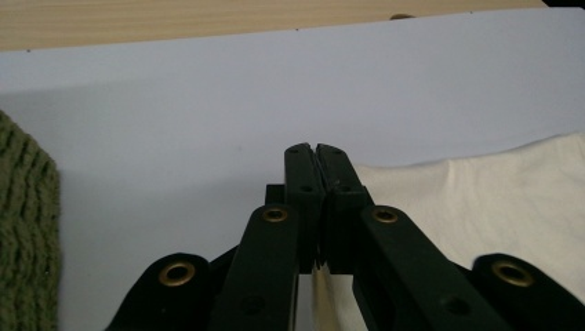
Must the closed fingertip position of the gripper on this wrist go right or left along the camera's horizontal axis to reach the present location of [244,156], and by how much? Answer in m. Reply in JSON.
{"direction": "left", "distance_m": 0.040}

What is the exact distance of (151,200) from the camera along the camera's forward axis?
168 millimetres

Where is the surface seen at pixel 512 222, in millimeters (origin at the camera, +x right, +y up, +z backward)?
(148, -38, -200)

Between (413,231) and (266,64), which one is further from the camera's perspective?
(266,64)

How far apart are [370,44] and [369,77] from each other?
4.3cm

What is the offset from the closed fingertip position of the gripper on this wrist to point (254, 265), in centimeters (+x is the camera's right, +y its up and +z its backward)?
(-1.7, -1.8, 5.3)

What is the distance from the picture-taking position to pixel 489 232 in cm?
19.3

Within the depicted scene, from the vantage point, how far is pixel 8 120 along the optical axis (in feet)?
0.424

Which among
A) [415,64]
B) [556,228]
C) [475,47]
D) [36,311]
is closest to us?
[36,311]

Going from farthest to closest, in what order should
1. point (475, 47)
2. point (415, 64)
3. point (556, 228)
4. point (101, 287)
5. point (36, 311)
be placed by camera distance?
point (475, 47)
point (415, 64)
point (556, 228)
point (101, 287)
point (36, 311)

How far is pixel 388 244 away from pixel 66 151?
0.190 meters

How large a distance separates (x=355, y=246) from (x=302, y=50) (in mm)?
208

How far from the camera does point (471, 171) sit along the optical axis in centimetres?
21.6

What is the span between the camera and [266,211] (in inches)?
3.03

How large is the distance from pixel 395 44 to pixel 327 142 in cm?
13.7

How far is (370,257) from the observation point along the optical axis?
6.9 centimetres

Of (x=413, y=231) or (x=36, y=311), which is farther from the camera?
(x=36, y=311)

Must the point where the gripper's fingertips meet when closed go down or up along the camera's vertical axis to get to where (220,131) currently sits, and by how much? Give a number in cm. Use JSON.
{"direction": "up", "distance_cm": 2.4}

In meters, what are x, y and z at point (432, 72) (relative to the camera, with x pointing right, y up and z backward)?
(0.124, 0.083, -0.265)

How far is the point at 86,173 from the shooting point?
170 millimetres

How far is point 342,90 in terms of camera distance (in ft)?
0.773

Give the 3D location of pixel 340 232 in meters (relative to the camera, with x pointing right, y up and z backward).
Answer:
(0.013, -0.019, -0.084)

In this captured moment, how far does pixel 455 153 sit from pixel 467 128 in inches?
1.20

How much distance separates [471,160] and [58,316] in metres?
0.264

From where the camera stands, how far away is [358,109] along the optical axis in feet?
0.749

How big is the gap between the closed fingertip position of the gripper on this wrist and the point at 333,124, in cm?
11.1

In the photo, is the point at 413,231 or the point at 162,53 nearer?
the point at 413,231
